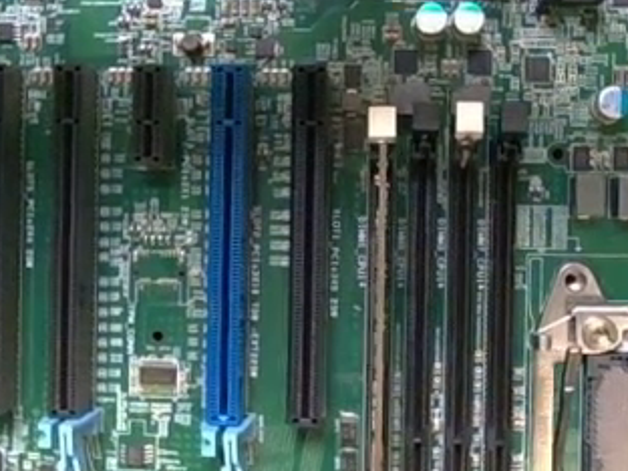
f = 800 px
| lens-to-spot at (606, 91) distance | 8 in. |
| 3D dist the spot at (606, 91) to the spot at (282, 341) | 4 in. |
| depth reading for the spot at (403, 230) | 8 in. |
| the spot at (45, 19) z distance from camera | 8 in. |
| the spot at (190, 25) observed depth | 8 in. |
